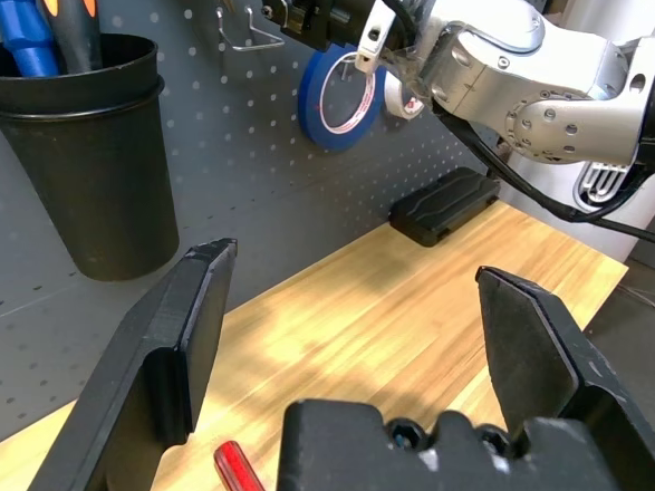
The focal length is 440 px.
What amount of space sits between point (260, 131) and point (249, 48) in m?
0.08

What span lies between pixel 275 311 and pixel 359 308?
10.0 centimetres

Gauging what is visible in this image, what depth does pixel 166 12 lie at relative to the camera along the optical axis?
11.29 inches

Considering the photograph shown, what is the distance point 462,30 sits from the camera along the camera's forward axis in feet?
0.72

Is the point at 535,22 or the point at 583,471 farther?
the point at 535,22

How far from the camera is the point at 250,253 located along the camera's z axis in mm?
468

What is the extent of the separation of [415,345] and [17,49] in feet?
1.37

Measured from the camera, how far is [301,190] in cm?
47.5

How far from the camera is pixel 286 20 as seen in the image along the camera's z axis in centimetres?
25.3

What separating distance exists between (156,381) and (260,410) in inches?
14.25

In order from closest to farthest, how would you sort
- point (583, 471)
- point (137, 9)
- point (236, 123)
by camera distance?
point (583, 471) → point (137, 9) → point (236, 123)

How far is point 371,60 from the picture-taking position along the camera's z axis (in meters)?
0.24

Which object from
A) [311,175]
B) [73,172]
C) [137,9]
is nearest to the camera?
[73,172]

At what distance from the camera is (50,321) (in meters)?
0.34

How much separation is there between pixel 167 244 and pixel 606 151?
247 mm

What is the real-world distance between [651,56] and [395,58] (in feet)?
0.41

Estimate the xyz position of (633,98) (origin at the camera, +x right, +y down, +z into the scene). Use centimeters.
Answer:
(14.6, -7.0, 20.5)

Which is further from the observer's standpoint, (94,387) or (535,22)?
(535,22)

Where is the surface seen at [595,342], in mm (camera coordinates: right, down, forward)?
(828, 300, 1330)

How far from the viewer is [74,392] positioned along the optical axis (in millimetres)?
385

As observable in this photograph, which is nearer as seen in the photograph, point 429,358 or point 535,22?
point 535,22

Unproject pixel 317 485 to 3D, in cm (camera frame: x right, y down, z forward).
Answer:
(-0.1, 2.9, 5.3)

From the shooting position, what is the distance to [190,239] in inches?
15.61
